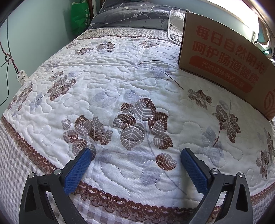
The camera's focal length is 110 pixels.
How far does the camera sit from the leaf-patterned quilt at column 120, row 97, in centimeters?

15.0 centimeters.

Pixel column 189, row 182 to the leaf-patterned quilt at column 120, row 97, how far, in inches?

5.4 inches.

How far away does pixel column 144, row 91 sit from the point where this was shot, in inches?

6.1 inches.

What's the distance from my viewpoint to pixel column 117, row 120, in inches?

5.0 inches.

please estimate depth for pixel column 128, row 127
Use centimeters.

12.2 centimeters.

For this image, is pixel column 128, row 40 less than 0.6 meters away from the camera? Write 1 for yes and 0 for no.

1

